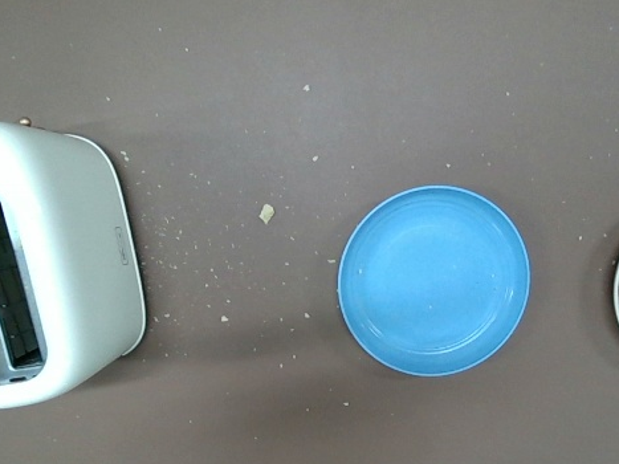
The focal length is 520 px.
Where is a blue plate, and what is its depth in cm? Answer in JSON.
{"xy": [435, 272], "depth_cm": 54.7}
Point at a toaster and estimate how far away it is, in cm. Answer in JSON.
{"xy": [28, 199], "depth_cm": 37.7}
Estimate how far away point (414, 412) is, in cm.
57.9
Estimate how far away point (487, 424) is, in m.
0.583
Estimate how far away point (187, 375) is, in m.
0.568
